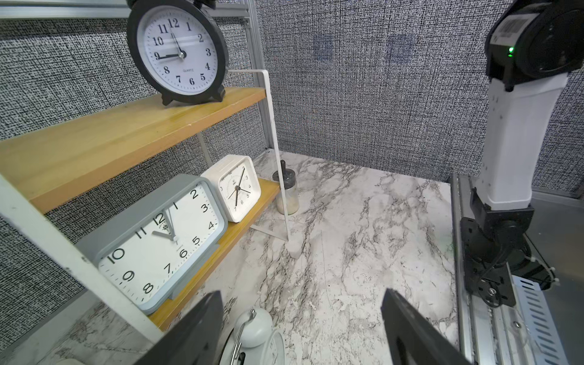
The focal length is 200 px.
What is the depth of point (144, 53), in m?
0.237
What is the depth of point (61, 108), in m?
0.414
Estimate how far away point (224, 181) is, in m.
0.312
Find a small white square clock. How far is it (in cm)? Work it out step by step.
Location: (232, 176)
Edges: (221, 159), (251, 208)
Apparent size = sqrt((251 - 221)^2 + (208 - 159)^2) = 57 px
True size ≈ 9.4 cm
Depth = focal length * true size / apparent size = 200 * 9.4 / 57 = 33.0 cm
